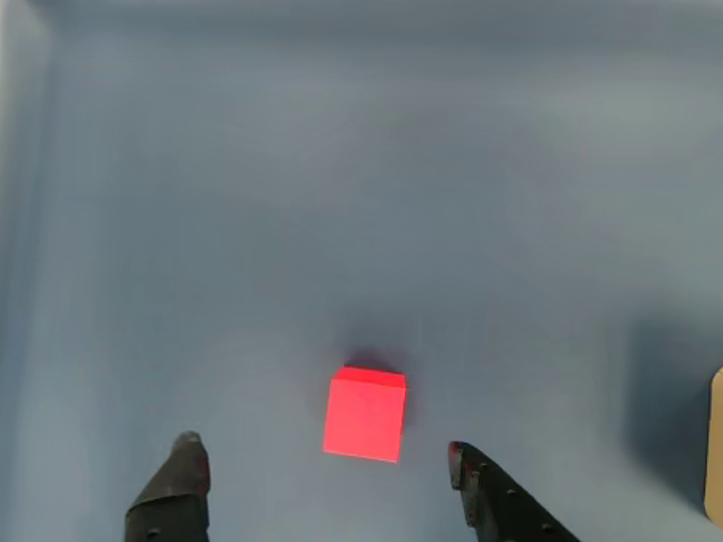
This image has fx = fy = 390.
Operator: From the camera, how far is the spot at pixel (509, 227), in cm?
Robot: 21.2
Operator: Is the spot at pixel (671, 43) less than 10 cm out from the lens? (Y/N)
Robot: N
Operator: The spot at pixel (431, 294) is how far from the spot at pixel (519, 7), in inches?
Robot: 6.2
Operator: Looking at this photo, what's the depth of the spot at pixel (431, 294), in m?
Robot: 0.213
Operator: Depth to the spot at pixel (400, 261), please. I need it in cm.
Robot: 21.5
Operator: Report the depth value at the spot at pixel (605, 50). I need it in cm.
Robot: 21.2
